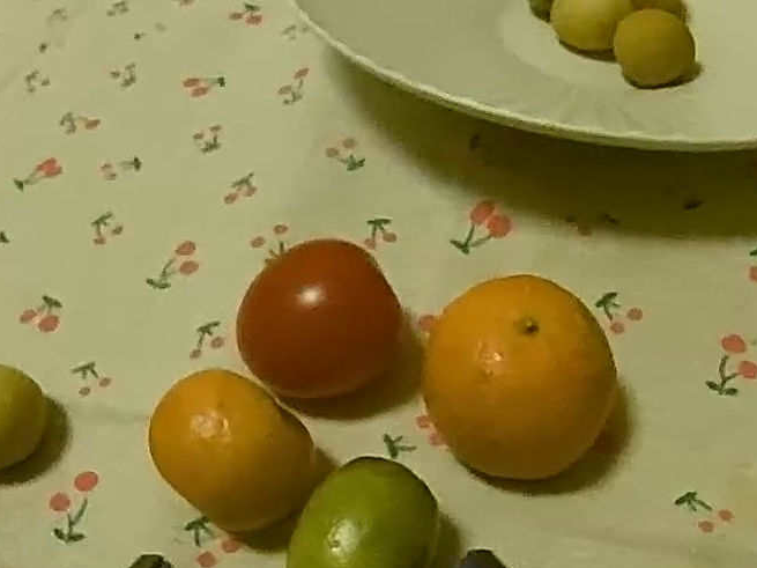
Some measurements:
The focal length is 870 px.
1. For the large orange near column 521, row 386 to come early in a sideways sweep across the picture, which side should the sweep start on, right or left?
right
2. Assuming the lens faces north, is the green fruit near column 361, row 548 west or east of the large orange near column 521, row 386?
west
